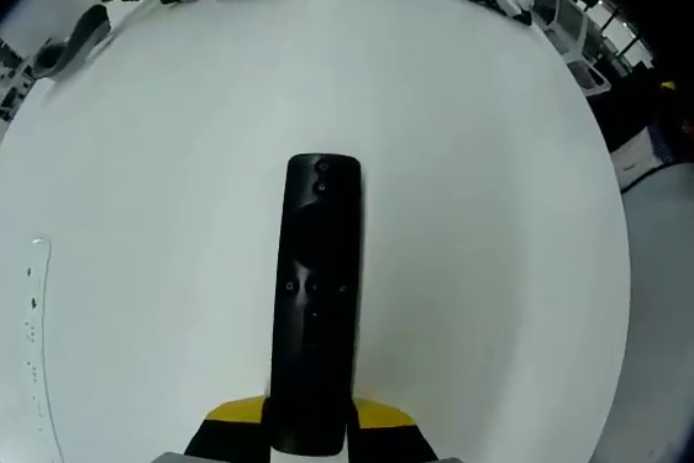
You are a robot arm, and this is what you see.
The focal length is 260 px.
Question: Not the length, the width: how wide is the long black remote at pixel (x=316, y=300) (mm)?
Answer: It's about 35 millimeters across.

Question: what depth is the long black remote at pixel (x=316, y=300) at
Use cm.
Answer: Around 10.7 centimeters.

